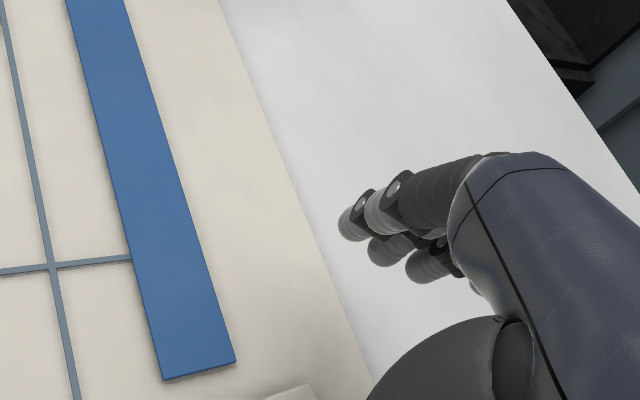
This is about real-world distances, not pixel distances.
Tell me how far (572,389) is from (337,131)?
334 millimetres

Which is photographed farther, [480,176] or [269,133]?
[269,133]

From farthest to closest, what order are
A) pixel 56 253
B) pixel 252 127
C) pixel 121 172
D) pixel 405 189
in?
pixel 252 127
pixel 121 172
pixel 56 253
pixel 405 189

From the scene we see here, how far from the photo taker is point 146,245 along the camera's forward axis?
273 millimetres

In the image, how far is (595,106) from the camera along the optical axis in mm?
1270

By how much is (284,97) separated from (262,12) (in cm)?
8.5

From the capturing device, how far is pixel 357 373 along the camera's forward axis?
0.970ft

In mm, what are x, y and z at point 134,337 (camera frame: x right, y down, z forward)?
(-80, 59, 250)

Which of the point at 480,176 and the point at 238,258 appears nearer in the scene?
the point at 480,176

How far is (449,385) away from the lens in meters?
0.095

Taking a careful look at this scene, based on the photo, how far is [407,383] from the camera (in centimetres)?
10.1

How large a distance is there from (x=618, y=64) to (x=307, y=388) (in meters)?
1.212

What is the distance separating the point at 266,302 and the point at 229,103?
13.2 cm

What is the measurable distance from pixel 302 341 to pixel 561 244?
0.208 m

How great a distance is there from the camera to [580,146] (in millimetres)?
575

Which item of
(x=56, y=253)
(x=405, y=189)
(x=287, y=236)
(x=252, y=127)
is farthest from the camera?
(x=252, y=127)

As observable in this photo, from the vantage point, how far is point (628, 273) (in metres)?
0.089

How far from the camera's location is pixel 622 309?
8.1 cm

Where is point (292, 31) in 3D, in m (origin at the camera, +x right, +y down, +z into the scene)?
(-0.021, -0.129, 0.442)

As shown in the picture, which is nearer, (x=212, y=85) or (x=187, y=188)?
(x=187, y=188)

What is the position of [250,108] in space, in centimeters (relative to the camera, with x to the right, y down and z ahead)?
(-4.4, -5.8, 36.4)

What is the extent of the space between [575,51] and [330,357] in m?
1.170

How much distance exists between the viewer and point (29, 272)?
0.800ft
